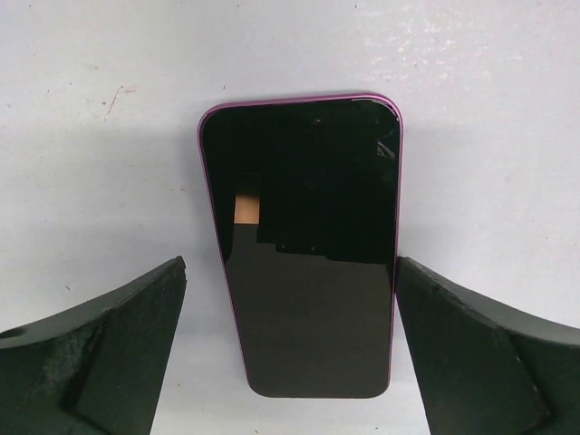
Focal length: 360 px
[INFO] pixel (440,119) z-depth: 127 millimetres
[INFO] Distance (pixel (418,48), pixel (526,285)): 112 millimetres
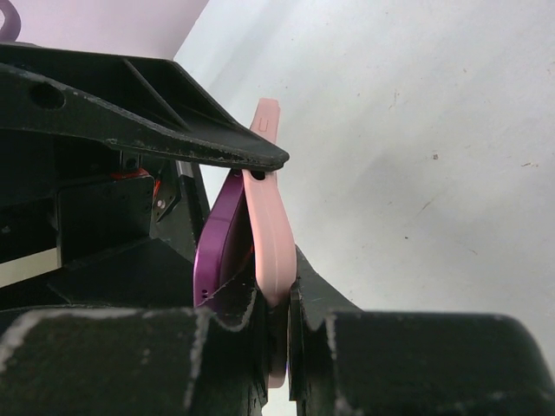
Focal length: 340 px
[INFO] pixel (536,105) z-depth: 209 millimetres
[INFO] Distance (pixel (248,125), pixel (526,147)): 308 millimetres
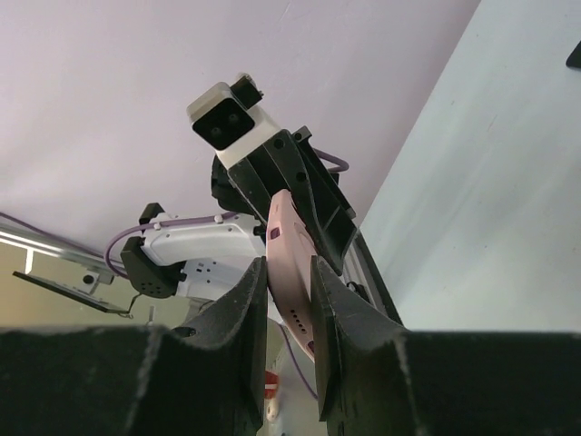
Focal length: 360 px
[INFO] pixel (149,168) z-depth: 815 millimetres
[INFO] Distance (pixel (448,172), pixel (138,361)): 607 millimetres
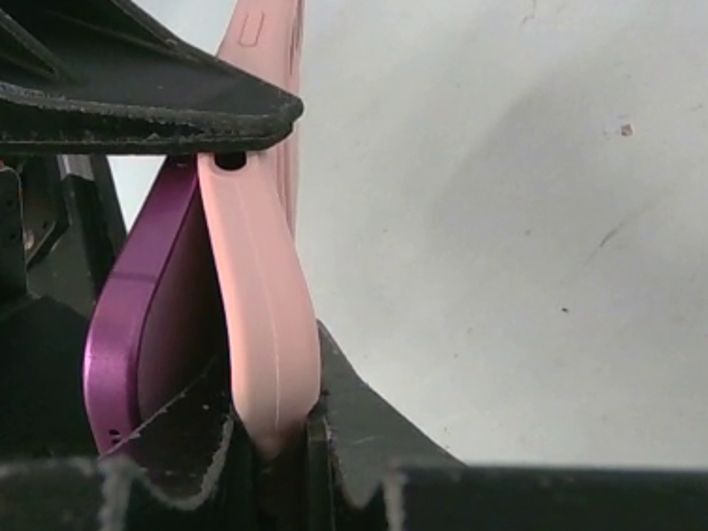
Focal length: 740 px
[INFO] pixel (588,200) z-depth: 255 millimetres
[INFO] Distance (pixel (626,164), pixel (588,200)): 16 millimetres
